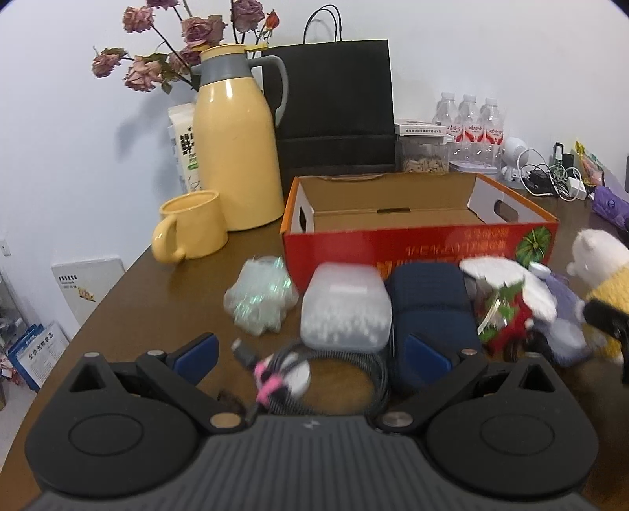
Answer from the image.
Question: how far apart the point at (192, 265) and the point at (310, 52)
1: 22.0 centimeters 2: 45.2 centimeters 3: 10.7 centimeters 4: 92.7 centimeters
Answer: 2

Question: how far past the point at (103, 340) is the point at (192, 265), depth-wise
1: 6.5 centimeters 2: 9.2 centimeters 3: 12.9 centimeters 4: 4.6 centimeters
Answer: 3

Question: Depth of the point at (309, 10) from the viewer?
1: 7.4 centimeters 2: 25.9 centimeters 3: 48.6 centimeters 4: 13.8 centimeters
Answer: 3

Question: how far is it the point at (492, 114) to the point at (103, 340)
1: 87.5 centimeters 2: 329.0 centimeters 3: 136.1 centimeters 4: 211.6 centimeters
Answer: 1

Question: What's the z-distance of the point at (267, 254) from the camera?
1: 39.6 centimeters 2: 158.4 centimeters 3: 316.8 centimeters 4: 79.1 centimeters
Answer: 1

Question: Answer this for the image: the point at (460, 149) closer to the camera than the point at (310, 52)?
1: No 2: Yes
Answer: 1

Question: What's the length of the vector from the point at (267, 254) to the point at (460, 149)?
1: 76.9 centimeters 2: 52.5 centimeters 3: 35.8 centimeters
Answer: 2

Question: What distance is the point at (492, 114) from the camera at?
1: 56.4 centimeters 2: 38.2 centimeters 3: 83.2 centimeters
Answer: 1

